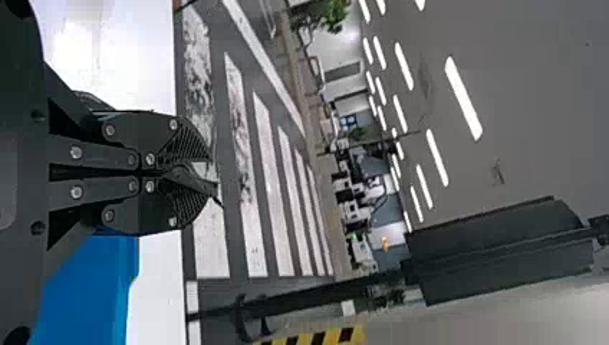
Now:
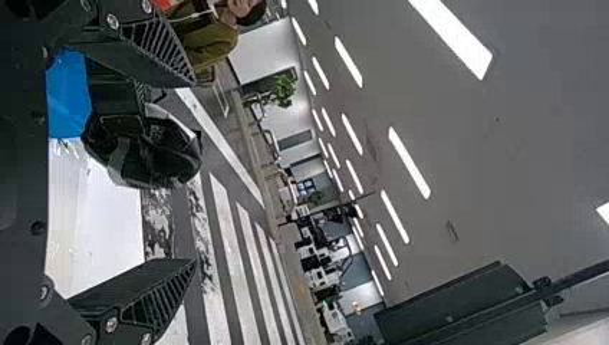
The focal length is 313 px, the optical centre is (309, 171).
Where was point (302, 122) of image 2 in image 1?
[351, 53]
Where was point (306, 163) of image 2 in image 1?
[351, 98]
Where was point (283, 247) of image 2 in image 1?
[320, 179]
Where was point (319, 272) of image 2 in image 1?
[352, 205]
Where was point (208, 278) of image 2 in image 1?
[246, 189]
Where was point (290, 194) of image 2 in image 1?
[332, 127]
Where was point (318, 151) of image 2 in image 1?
[364, 86]
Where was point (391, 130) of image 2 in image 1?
[449, 61]
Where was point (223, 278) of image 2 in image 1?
[260, 193]
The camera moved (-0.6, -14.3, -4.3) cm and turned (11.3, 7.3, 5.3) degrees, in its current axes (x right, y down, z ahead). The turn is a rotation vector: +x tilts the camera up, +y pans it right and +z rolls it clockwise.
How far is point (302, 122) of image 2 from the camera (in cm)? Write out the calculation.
Match in image 1: (351, 53)
Lens distortion: small
Corrected for the turn = (351, 53) rotated by (-11.3, -7.3, -5.3) degrees = (302, 119)
Shift in y = 119 − 122 = -3 px, too small to triangulate
Depth by eye ≈ 787.4 cm
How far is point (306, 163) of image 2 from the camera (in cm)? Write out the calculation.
Match in image 1: (351, 98)
Lens distortion: small
Corrected for the turn = (351, 98) rotated by (-11.3, -7.3, -5.3) degrees = (306, 160)
Shift in y = 160 − 163 = -3 px, too small to triangulate
Depth by eye ≈ 809.2 cm
